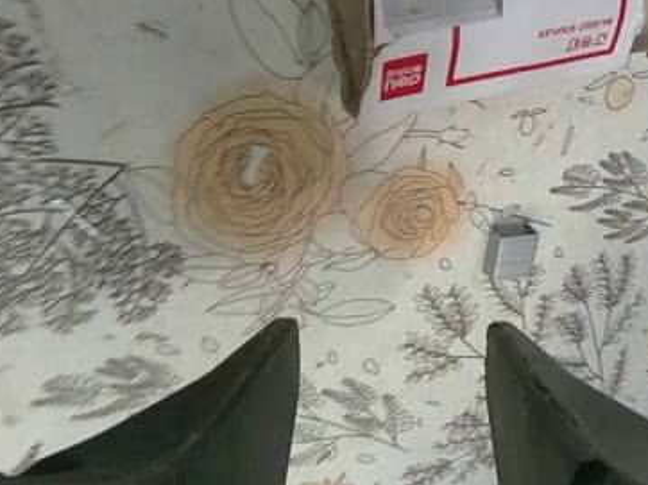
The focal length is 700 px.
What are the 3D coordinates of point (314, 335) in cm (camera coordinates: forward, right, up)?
(18.9, -0.2, -2.5)

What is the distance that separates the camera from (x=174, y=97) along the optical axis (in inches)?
5.82

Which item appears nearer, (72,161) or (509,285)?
(72,161)

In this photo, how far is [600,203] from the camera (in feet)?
0.647

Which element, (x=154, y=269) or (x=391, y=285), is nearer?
(x=154, y=269)

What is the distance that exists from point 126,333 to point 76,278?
1.9 centimetres

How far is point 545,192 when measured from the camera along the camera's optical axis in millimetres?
189

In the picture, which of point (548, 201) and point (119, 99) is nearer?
point (119, 99)

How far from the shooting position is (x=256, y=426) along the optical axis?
10.7 cm

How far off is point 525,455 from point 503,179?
0.097 m

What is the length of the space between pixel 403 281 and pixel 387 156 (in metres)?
0.038

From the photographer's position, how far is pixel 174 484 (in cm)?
7.0

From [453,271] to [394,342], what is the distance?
2.7 cm

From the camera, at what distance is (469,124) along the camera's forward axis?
17.1cm

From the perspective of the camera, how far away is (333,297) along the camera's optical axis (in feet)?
0.606

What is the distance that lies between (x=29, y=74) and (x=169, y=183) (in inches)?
1.35

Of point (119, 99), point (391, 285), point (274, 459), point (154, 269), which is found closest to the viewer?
point (274, 459)

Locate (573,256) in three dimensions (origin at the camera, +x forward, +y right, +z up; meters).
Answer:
(0.204, 0.075, -0.004)

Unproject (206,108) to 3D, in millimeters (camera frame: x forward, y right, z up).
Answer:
(151, -24, 28)

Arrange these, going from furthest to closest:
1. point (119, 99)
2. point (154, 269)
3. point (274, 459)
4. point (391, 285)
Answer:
point (391, 285)
point (154, 269)
point (119, 99)
point (274, 459)

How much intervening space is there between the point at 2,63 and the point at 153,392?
0.284 ft

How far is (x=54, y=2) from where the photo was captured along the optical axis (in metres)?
0.133

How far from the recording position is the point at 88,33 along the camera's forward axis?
13.7 cm
